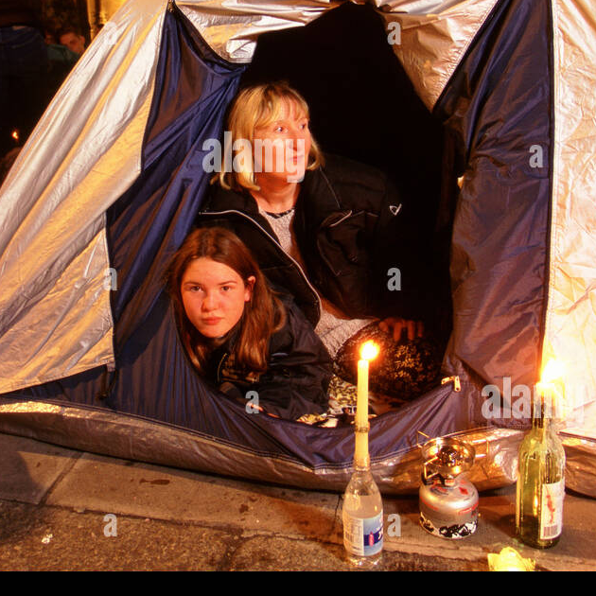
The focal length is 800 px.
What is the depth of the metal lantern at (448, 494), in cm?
272.5
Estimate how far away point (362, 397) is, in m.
2.438
